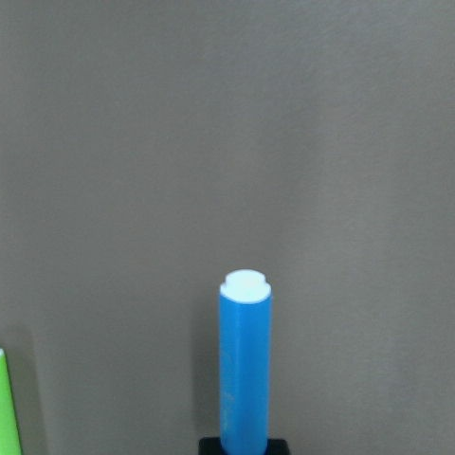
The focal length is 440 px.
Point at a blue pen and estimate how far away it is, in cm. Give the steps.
Pixel: (245, 293)
Edge pixels: (220, 362), (268, 362)
Span in pixels = 268 - 220 = 48 px
Actual span ≈ 1.5 cm
Depth = focal length · actual span / span in pixels = 440 · 1.5 / 48 = 13.8 cm
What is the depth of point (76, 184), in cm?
20.3
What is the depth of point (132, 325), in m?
0.209
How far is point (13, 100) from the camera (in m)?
0.200
